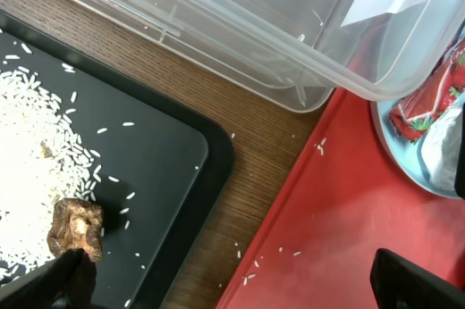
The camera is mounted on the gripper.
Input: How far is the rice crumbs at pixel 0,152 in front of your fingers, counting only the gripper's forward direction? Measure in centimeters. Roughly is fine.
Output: 9 cm.
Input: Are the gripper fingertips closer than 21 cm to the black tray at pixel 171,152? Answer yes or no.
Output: Yes.
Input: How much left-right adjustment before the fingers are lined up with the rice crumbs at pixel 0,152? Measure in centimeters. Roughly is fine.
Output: 14 cm left.
